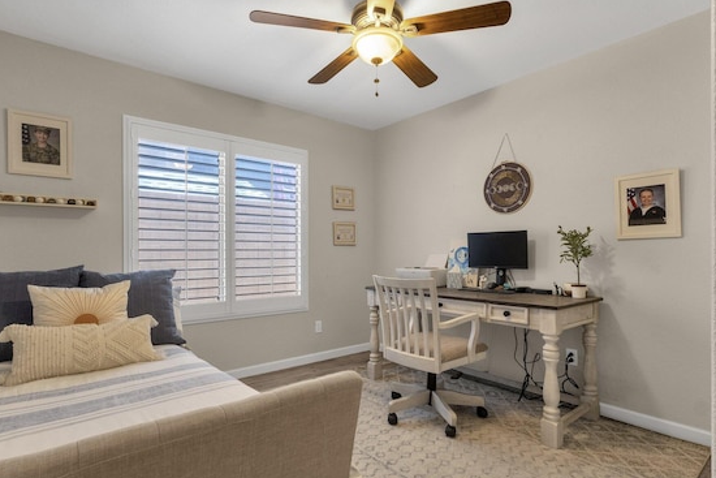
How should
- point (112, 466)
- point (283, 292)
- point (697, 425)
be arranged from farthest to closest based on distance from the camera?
point (283, 292) → point (697, 425) → point (112, 466)

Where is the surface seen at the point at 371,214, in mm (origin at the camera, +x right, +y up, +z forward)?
(163, 289, 4396)

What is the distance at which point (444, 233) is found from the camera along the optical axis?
12.0 ft

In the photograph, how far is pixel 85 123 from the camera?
8.57ft

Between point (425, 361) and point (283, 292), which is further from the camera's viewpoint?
point (283, 292)

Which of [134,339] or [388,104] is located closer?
[134,339]

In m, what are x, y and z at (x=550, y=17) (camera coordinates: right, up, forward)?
(1.18, 1.36, 2.34)

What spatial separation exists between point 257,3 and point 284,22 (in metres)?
0.45

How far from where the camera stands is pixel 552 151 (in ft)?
9.64

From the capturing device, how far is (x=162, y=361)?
175 centimetres

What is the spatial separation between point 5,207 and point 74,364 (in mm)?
1468

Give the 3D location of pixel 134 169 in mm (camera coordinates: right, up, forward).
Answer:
(-1729, 530, 2804)

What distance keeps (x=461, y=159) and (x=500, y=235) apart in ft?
2.91

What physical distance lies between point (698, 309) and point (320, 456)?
102 inches

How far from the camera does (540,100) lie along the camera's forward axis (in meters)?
3.01

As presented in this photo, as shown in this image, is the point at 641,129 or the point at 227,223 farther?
the point at 227,223

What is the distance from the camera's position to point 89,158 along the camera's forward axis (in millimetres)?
2622

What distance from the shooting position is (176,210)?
2.96 meters

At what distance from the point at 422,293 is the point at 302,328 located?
1.81 meters

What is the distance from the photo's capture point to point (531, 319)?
7.66 ft

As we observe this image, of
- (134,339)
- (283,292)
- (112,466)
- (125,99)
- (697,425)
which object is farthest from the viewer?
(283,292)

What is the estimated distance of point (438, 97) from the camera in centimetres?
351

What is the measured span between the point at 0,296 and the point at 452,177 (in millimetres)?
3396
